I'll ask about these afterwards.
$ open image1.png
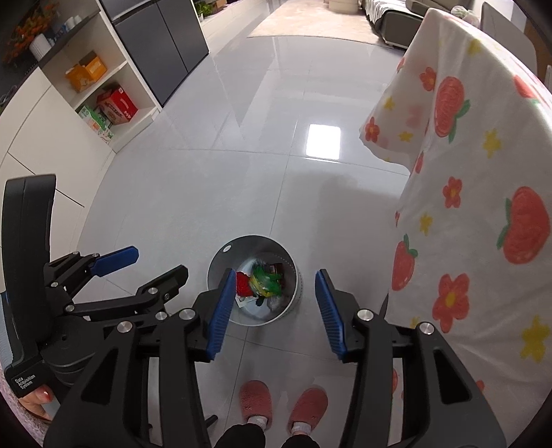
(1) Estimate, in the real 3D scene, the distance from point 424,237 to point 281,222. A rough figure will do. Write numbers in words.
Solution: Sixty-three centimetres.
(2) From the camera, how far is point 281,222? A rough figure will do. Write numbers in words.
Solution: Eighty-two centimetres.
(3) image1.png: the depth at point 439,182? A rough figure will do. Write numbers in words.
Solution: Nineteen centimetres.
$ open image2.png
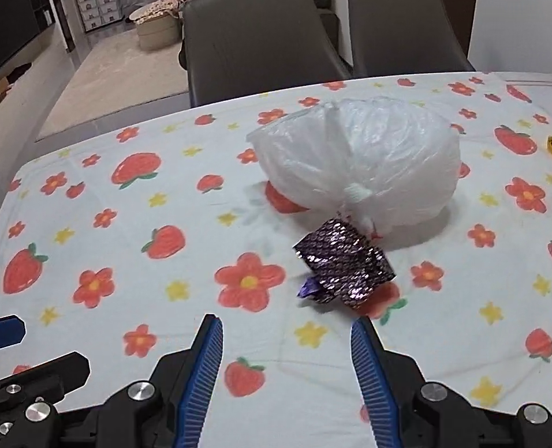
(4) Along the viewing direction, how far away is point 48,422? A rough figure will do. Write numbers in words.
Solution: Six centimetres.
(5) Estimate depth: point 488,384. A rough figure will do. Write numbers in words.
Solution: Twenty-four centimetres.
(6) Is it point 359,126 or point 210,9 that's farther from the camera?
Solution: Point 210,9.
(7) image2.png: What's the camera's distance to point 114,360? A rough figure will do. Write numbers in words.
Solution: Thirty centimetres.
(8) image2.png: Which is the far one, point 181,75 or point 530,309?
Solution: Point 181,75.
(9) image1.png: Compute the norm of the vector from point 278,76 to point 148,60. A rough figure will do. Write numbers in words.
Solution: Ninety centimetres.
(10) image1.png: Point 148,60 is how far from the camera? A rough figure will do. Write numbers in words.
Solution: Ninety centimetres.
